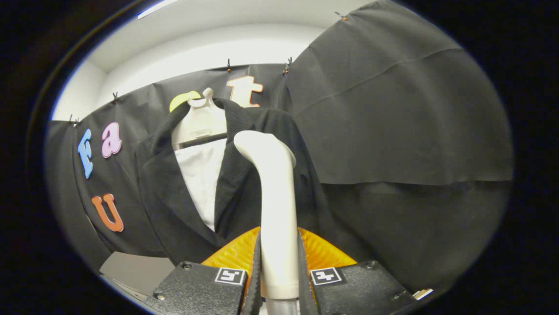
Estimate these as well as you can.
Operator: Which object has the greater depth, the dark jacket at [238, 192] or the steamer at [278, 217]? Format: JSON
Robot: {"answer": "dark jacket"}
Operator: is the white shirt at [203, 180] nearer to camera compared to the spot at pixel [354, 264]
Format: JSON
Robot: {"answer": false}
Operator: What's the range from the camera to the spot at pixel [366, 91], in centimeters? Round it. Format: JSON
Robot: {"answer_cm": 41}
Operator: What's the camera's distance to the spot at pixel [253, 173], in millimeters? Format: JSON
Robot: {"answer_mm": 299}
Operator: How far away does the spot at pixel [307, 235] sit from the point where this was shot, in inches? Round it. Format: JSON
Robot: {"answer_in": 4}
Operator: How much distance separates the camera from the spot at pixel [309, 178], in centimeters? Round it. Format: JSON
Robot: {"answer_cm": 33}
